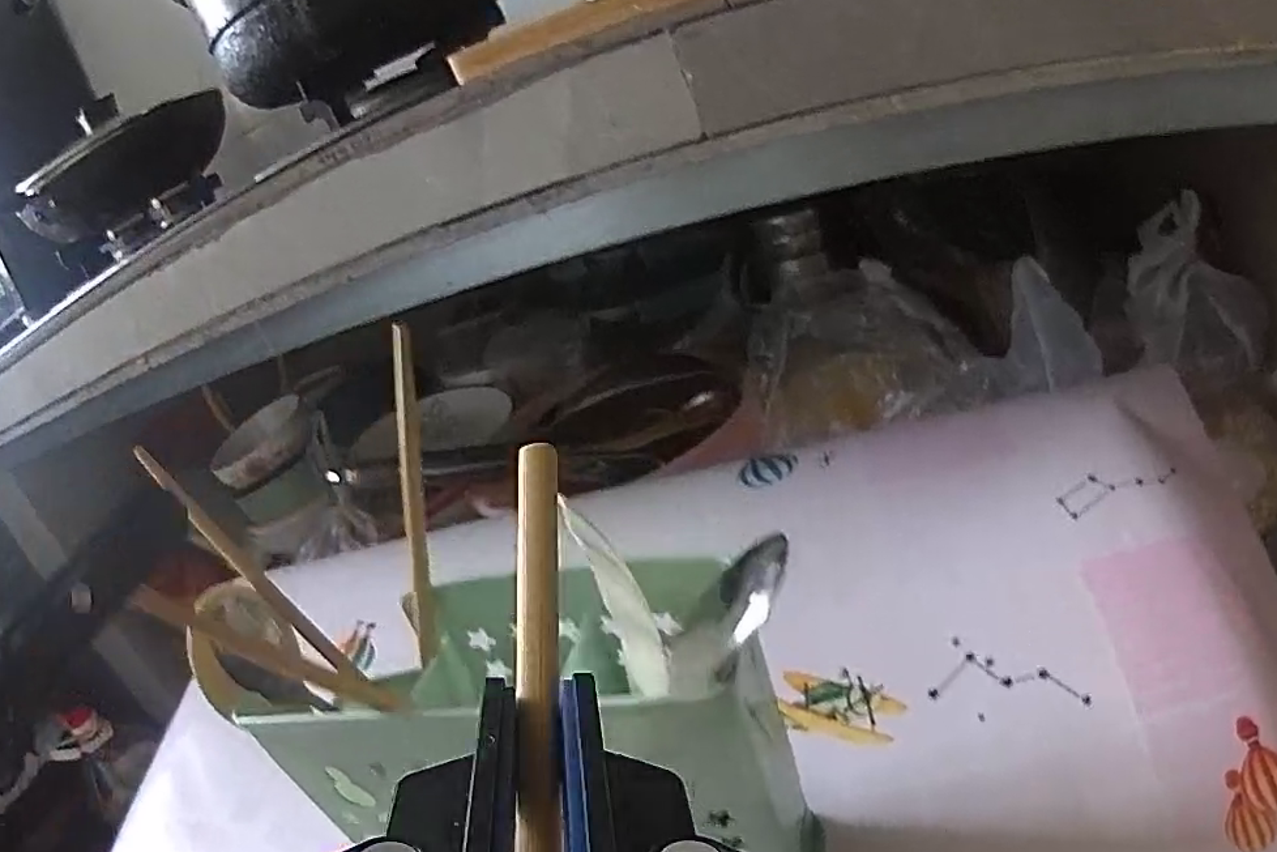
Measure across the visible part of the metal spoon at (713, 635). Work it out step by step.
True size ≈ 4.9 cm
Opposite edges: (676, 696), (777, 533)
Apparent size = √((777 - 676)² + (696 - 533)²) = 192 px
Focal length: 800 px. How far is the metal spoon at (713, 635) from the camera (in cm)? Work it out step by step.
Distance from the camera = focal length · true size / apparent size = 800 · 4.9 / 192 = 20.4 cm
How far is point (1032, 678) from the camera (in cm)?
29.7
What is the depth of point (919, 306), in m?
0.508
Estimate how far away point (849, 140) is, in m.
0.342
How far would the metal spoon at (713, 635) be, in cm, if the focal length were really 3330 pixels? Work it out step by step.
Distance from the camera = focal length · true size / apparent size = 3330 · 4.9 / 192 = 85.0 cm
